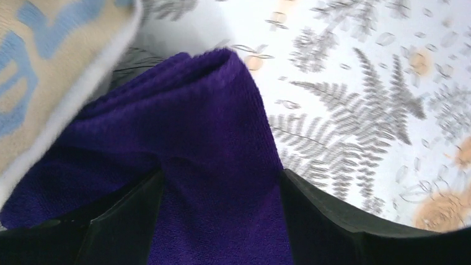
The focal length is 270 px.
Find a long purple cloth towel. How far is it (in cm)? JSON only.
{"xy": [181, 123], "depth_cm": 13.1}
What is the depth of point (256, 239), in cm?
15.6
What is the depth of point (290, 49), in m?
0.15
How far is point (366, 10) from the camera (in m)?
0.15
